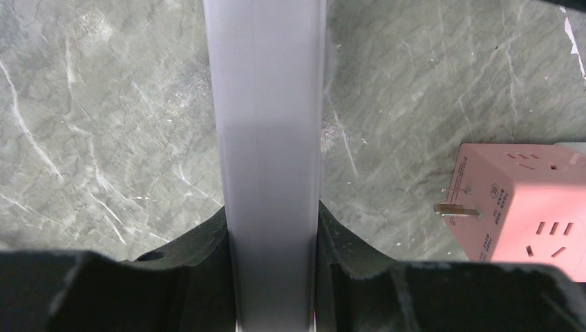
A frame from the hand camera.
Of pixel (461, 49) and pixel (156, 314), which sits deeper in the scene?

Pixel (461, 49) lies farther out.

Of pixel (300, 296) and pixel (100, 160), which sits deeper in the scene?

Pixel (100, 160) lies farther out.

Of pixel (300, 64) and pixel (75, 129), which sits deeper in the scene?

Pixel (75, 129) lies farther out.

